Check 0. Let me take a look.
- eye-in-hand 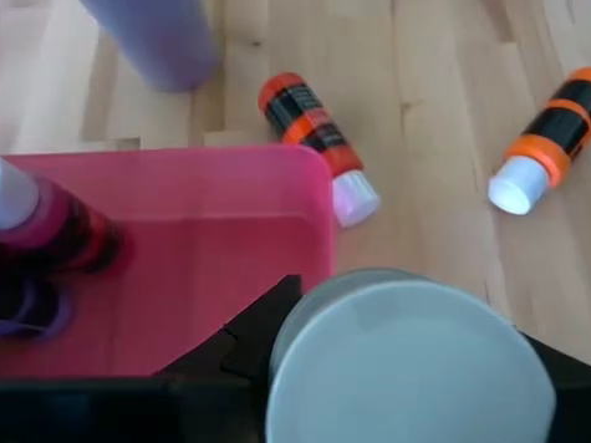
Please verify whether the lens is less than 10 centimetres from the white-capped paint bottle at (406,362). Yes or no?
Yes
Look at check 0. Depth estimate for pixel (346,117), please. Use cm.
26.9 centimetres
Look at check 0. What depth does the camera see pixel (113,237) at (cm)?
23.2 centimetres
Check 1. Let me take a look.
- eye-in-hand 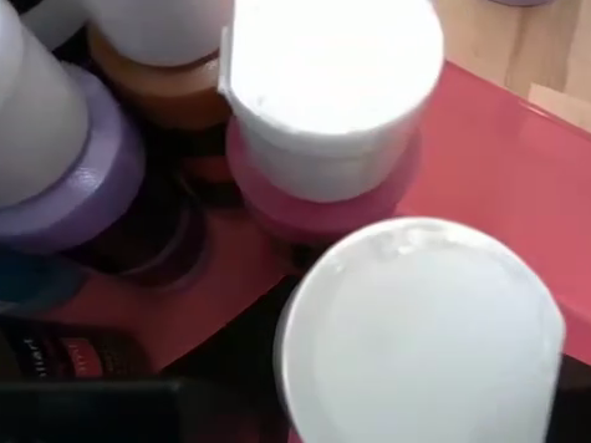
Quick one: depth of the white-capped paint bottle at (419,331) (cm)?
4.8 centimetres
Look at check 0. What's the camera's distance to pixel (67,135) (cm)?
28.6 centimetres
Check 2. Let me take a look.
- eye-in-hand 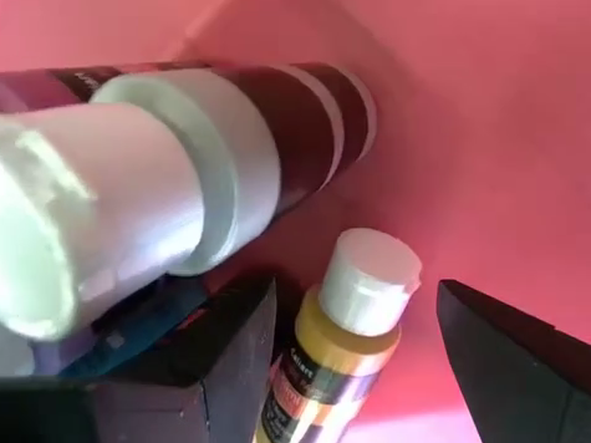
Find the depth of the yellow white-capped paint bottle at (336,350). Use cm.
10.8 centimetres
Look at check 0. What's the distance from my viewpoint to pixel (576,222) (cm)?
22.8 centimetres
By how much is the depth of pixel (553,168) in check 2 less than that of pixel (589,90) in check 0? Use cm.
11.9 centimetres
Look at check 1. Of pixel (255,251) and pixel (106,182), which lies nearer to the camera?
Pixel (106,182)
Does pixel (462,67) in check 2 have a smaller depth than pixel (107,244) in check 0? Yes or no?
Yes
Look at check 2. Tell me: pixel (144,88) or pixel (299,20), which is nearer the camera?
Pixel (144,88)
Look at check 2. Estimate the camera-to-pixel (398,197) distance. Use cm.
12.6 centimetres
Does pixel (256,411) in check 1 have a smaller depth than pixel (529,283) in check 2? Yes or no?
Yes
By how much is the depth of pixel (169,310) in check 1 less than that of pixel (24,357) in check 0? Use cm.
10.1 centimetres
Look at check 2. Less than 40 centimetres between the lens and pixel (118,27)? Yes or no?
Yes
